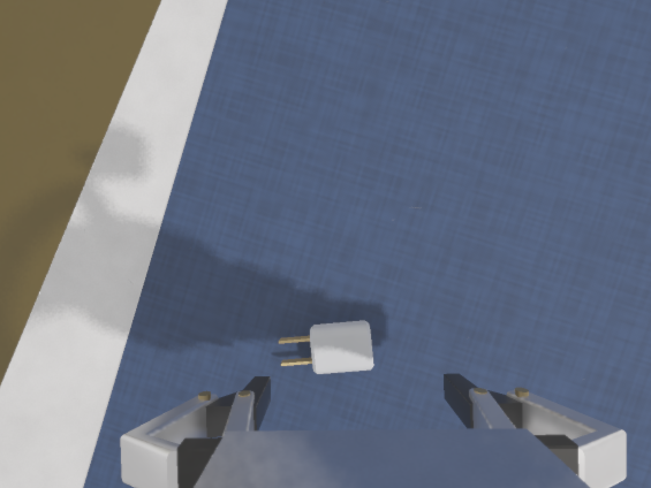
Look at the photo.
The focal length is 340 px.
Range to the point at (342, 418)? Answer in meters.
Answer:
around 0.197 m
What is the direct line distance between the point at (328, 279) and the charger near (337, 348)? Answer in meters.
Answer:
around 0.040 m
Please tell me the depth of the charger near (337, 348) as seen from the camera. Answer in meters.
Answer:
around 0.181 m
The point at (305, 210): less than 0.4 m from camera?
Answer:
yes
From the camera, how far is the point at (491, 128)? Answer in meters.
Answer:
around 0.196 m
What's the range from the camera to the point at (134, 287)? Answer in meters.
Answer:
around 0.206 m
What's the depth of the point at (445, 411) in this frame? Answer in meters.
Answer:
around 0.195 m
